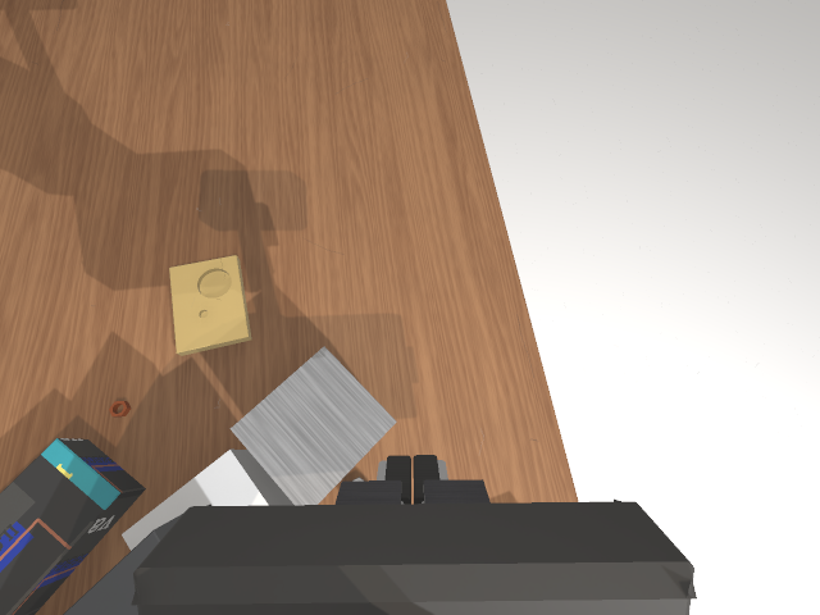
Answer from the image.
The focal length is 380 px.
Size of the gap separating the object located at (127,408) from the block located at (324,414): 0.084 metres
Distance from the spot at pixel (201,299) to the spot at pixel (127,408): 0.085 metres
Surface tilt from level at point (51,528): 0 deg
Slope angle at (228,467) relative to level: 0 deg
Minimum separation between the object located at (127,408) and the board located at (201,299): 0.043 metres
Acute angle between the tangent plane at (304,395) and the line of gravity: 90 deg
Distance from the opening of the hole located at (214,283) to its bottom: 0.004 metres
